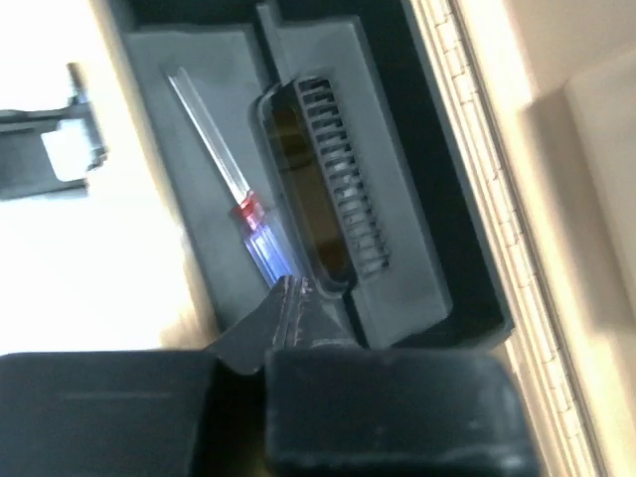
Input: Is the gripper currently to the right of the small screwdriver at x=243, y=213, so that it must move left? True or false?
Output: true
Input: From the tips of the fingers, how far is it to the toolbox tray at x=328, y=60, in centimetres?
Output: 20.4 cm
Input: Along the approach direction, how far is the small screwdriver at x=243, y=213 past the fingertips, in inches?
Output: 3.2 in
